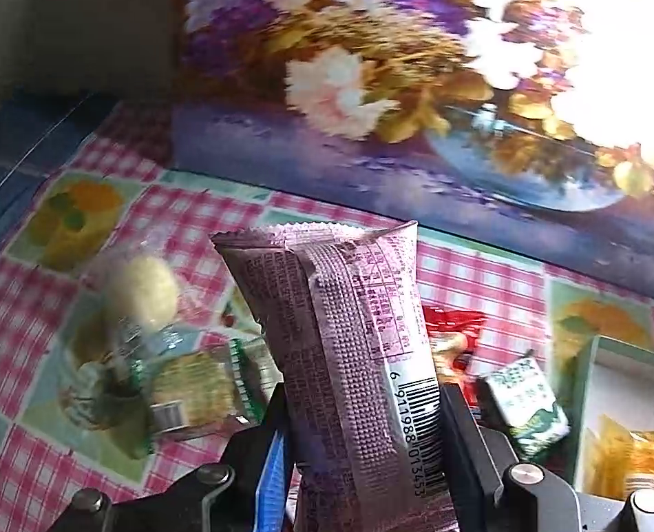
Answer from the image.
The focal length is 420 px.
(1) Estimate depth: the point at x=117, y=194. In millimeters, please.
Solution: 372 millimeters
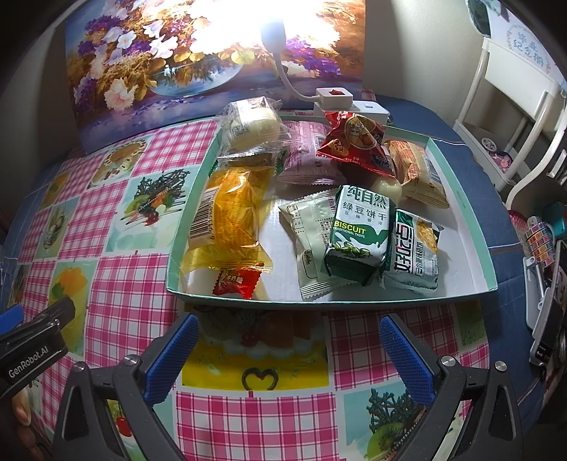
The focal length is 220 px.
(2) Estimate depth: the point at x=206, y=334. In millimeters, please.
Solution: 154 millimeters
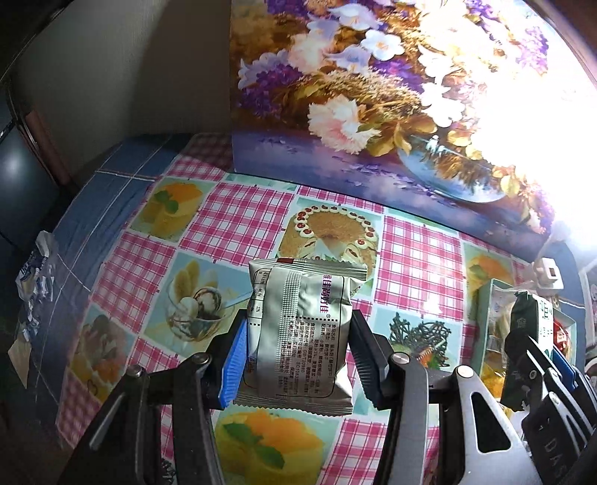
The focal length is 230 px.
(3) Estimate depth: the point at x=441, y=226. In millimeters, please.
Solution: 282 millimeters
